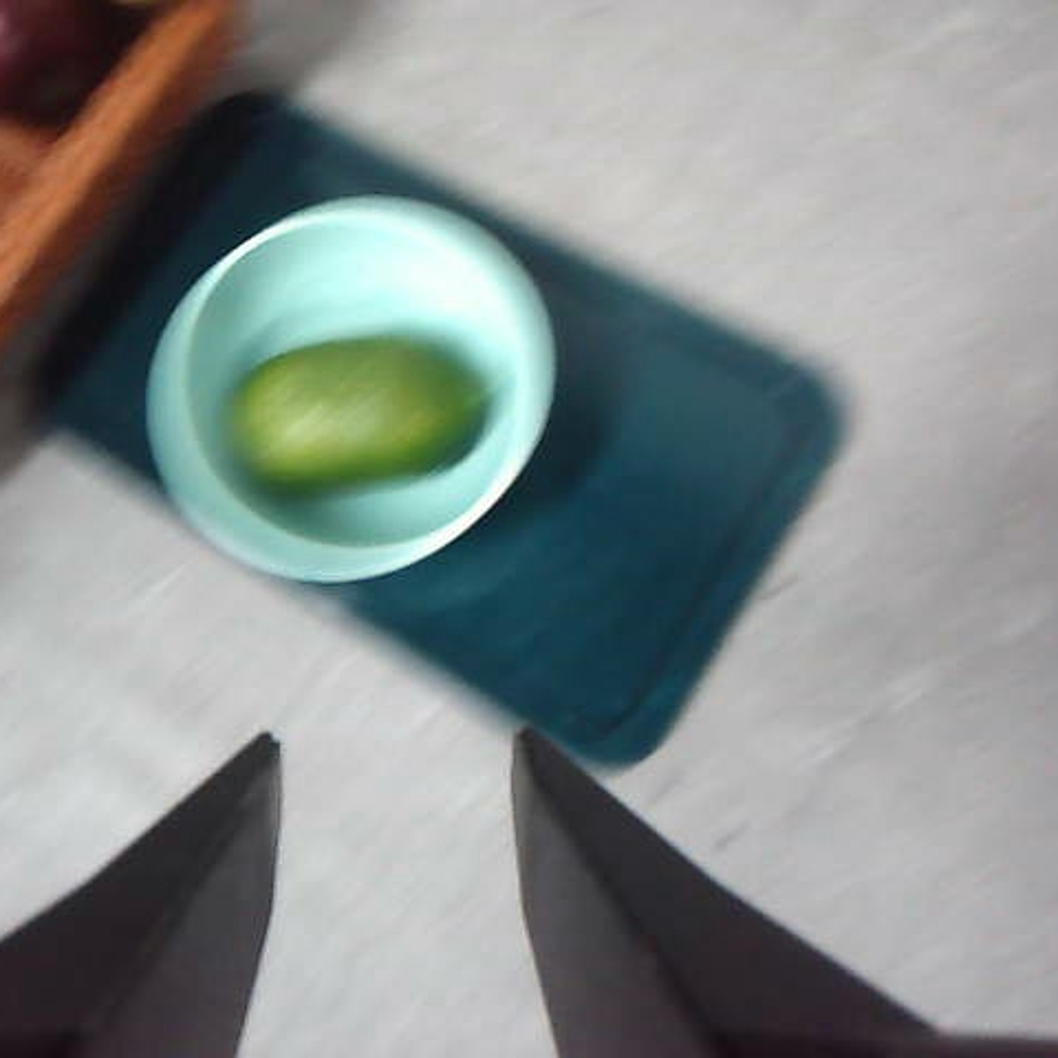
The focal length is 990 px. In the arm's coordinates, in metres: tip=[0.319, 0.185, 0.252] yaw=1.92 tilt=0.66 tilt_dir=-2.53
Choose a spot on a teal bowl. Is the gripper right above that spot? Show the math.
Teal bowl: pixel (353, 265)
Spot straight below the gripper: (520, 782)
Offset right in the picture ≈ -0.049 m
Offset up in the picture ≈ 0.170 m
Picture right, in the arm's axes = (cos(yaw), sin(yaw)) = (cos(1.92), sin(1.92)) = (-0.342, 0.940)
Picture up, in the arm's axes = (-sin(yaw), cos(yaw)) = (-0.940, -0.342)
Move = offset right * picture right + offset up * picture up = -0.049 * (-0.342, 0.940) + 0.170 * (-0.940, -0.342) = (-0.143, -0.104) m
Goal = tip + move = (0.319, 0.185) + (-0.143, -0.104) = (0.176, 0.081) m
Length of the move = sqrt((-0.143)^2 + (-0.104)^2) = 0.177 m
Lined up (within 0.02 m)? 0.177 >= 0.02, so no
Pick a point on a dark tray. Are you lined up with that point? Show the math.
Dark tray: pixel (587, 600)
Spot straight below the gripper: (520, 782)
Offset right in the picture ≈ 0.025 m
Offset up in the picture ≈ 0.060 m
Picture right, in the arm's axes = (cos(yaw), sin(yaw)) = (cos(1.92), sin(1.92)) = (-0.342, 0.940)
Picture up, in the arm's axes = (-sin(yaw), cos(yaw)) = (-0.940, -0.342)
Move = offset right * picture right + offset up * picture up = 0.025 * (-0.342, 0.940) + 0.060 * (-0.940, -0.342) = (-0.065, 0.003) m
Goal = tip + move = (0.319, 0.185) + (-0.065, 0.003) = (0.254, 0.188) m
Length of the move = sqrt((-0.065)^2 + 0.003^2) = 0.065 m
Lined up (within 0.02 m)? 0.065 >= 0.02, so no
